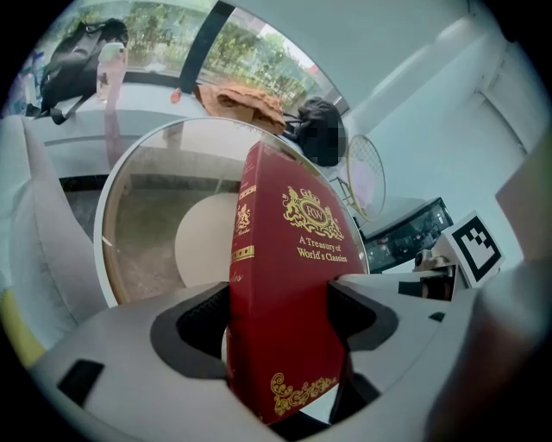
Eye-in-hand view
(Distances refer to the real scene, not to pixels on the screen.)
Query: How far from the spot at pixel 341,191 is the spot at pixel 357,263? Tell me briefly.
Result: The distance is about 65.2cm.
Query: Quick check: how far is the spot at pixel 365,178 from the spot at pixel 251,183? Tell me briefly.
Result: Roughly 76.4cm.
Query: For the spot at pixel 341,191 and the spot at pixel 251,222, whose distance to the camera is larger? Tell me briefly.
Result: That would be the spot at pixel 341,191.
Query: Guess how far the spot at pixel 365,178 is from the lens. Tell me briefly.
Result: I'd say 64.7cm.
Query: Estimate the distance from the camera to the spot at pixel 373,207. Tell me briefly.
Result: 87.3cm from the camera.
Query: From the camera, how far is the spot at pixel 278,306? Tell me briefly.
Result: Roughly 8.6cm from the viewpoint.
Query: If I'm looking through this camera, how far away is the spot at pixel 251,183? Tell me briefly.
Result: About 13.0cm.
